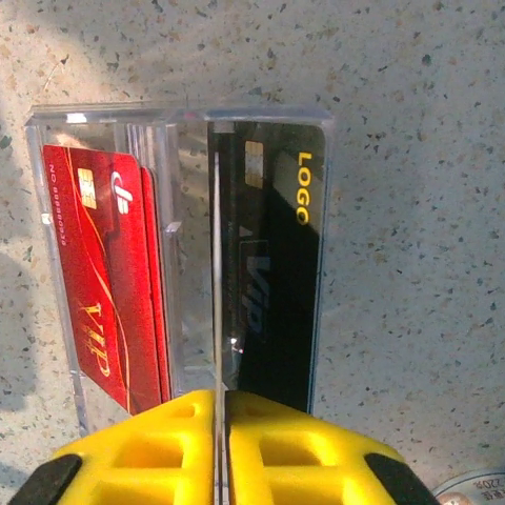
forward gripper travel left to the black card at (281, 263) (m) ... 0.019
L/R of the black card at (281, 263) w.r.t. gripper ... right
